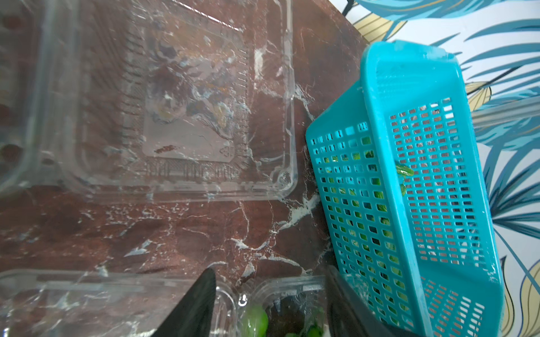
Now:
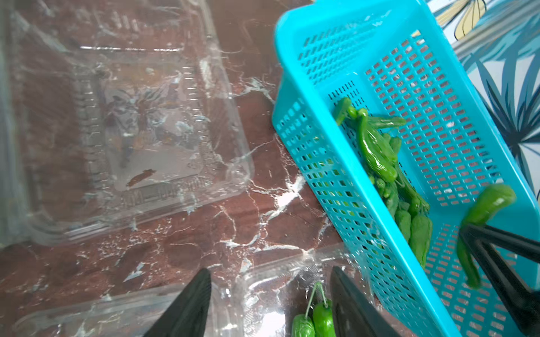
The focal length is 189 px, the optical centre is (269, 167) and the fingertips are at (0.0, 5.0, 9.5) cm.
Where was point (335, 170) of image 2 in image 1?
[354, 201]
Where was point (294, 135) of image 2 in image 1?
[330, 156]
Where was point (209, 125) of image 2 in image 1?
[249, 116]
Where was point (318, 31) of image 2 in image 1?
[387, 69]
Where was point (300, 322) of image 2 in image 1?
out of view
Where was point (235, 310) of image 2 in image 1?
[229, 316]
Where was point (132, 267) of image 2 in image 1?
[137, 242]
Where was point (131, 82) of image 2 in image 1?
[186, 44]
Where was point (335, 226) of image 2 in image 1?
[335, 253]
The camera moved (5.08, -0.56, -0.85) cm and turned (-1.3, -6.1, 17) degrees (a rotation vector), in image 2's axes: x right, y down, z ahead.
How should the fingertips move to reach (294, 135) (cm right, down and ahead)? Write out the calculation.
Same point in image 1: (330, 156)
Lens distortion: small
Corrected for the turn = (330, 156) rotated by (1.3, 6.1, -17) degrees = (346, 130)
Disparity in x = 346 - 294 = 52 px
Pixels from centre = 346 - 269 = 77 px
Depth = (focal length * move right - pixels from centre * move ahead) / disparity = (189 * 5.08 - 77 * (-0.85)) / 52 = (960.12 - (-65.45)) / 52 = 1025.57 / 52 = 19.7 cm
Right of the camera: about 2.7 cm
Down from the camera: about -3.1 cm
From the fingertips = (right, down, depth) - fingertips = (2.7, -3.1, 19.7) - (0.0, 5.0, 9.5) = (2.7, -8.1, 10.2) cm
Between the fingers? no
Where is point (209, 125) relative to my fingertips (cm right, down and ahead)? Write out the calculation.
Same point in image 1: (249, 116)
Lens distortion: small
Corrected for the turn = (249, 116) rotated by (1.3, 6.1, -17) degrees = (254, 117)
Disparity in x = 254 - 209 = 45 px
Pixels from centre = 254 - 269 = -15 px
Depth = (focal length * move right - pixels from centre * move ahead) / disparity = (189 * 5.08 - (-15) * (-0.85)) / 45 = (960.12 - 12.75) / 45 = 947.37 / 45 = 21.1 cm
Right of the camera: about -6.7 cm
Down from the camera: about -4.4 cm
From the fingertips = (right, down, depth) - fingertips = (-6.7, -4.4, 21.1) - (0.0, 5.0, 9.5) = (-6.7, -9.4, 11.6) cm
Between the fingers? no
